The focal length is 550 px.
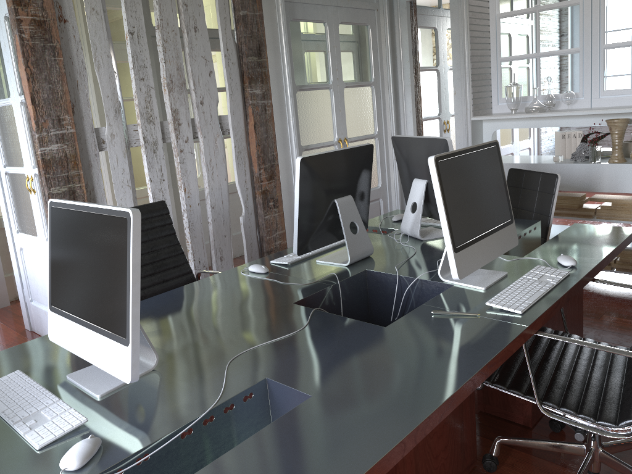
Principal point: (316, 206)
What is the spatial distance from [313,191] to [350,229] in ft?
1.15

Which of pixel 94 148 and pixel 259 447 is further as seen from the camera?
pixel 94 148

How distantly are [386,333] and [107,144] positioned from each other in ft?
5.99

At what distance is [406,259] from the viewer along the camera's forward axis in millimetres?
2302

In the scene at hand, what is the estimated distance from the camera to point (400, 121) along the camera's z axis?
4552 millimetres

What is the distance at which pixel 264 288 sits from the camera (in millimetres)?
2115

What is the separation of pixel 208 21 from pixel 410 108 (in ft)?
9.80

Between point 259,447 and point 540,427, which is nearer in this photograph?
point 259,447

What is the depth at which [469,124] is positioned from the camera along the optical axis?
4.14 meters

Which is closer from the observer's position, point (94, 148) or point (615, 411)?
point (615, 411)

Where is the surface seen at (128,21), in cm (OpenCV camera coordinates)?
(-96, -95, 279)

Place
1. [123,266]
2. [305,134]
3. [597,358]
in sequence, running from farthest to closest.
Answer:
[305,134] > [597,358] > [123,266]

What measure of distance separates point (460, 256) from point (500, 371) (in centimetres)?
42

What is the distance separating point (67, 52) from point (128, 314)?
69.8 inches

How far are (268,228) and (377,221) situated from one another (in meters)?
0.80

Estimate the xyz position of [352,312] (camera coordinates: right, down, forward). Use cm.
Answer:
(15, 42, 219)

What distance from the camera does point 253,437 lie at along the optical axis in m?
1.17

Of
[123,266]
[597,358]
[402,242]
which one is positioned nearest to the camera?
[123,266]

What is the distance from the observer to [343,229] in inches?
90.3

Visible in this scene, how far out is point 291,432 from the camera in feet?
3.85

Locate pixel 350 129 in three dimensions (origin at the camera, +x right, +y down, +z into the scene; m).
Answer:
(0.26, -0.58, 4.17)

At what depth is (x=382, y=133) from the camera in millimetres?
4451

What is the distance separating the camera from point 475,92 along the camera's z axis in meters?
4.14
